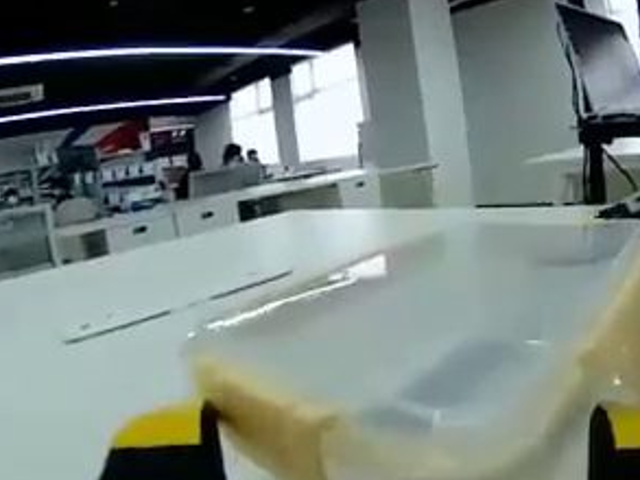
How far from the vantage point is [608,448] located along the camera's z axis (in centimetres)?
7.3

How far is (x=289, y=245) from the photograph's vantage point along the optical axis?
787 millimetres

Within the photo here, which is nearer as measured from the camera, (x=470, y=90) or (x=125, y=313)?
(x=125, y=313)

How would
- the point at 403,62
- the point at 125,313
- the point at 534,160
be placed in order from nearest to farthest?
the point at 125,313
the point at 534,160
the point at 403,62

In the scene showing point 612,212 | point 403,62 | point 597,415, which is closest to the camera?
point 597,415

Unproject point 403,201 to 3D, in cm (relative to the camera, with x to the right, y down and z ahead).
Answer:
(80.9, -37.3, 444.1)

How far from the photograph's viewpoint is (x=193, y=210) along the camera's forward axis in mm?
2530

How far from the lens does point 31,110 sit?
5508 millimetres

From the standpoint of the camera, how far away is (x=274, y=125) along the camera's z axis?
19.731 ft

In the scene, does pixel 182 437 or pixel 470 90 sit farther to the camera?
pixel 470 90

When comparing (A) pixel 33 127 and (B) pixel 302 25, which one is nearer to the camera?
(B) pixel 302 25

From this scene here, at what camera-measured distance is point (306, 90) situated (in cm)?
581.7

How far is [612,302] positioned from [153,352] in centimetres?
35.2

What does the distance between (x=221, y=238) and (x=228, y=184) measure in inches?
138.25

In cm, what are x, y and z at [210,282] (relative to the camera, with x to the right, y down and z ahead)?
(-14.5, 5.7, 59.6)

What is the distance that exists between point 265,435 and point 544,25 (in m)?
5.20

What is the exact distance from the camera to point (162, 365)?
13.35 inches

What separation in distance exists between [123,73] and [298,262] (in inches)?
246.39

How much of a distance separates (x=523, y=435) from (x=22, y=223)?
2.39 m

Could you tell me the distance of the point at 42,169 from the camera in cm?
549.5

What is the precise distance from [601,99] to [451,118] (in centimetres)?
387.0

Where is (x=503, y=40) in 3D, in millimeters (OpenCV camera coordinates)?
(1993, -2233, 4491)

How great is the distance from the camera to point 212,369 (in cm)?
12.9
